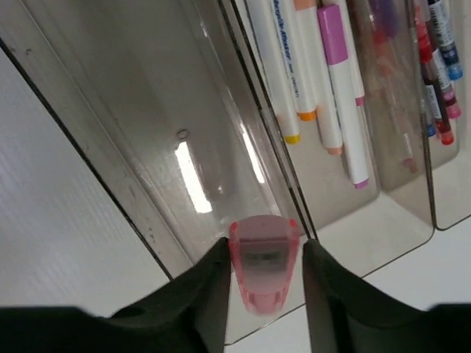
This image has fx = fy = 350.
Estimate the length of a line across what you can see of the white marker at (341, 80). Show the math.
Physical span ≈ 12.1 cm
Endpoints: (327, 6), (362, 187)
Span in the image = √((362 − 327)² + (187 − 6)²) = 184 px
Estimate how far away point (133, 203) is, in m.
0.22
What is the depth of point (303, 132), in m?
0.23
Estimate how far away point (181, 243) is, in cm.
24.0
